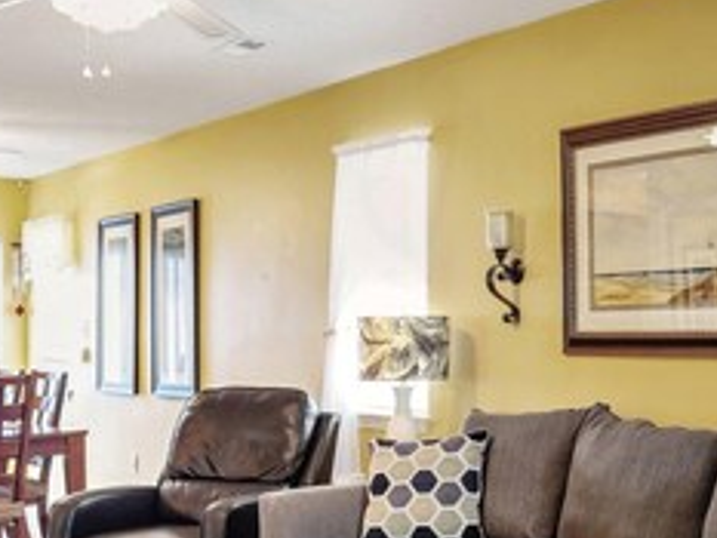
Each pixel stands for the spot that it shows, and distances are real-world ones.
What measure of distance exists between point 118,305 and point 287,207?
206 cm

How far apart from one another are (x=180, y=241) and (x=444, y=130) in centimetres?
245

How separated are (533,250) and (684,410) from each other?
991 mm

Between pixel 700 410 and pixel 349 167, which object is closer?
pixel 700 410

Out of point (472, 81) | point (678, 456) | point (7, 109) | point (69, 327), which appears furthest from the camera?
point (69, 327)

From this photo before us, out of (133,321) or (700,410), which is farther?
(133,321)

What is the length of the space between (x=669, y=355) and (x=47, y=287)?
5.81 metres

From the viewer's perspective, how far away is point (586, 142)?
3902mm

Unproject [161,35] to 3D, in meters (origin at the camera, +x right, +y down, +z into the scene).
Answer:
(-0.77, -0.95, 4.67)

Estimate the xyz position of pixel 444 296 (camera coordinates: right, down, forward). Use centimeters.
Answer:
(39, 12, 464)

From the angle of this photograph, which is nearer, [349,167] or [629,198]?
[629,198]

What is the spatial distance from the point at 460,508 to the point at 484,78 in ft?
6.12

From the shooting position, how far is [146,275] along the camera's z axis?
7.01 meters

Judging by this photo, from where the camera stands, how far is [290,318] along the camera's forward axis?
18.6ft

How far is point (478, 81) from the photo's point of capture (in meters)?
4.50

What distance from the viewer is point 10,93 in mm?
5897

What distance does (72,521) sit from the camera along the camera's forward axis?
14.5ft

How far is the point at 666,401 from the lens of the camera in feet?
11.7

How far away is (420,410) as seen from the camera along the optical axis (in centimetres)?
470

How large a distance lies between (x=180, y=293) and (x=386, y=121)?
2158 mm

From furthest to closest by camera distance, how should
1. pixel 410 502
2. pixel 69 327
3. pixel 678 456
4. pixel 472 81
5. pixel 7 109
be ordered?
pixel 69 327 > pixel 7 109 > pixel 472 81 > pixel 410 502 > pixel 678 456

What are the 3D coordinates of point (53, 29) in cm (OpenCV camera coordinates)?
(-118, -96, 470)
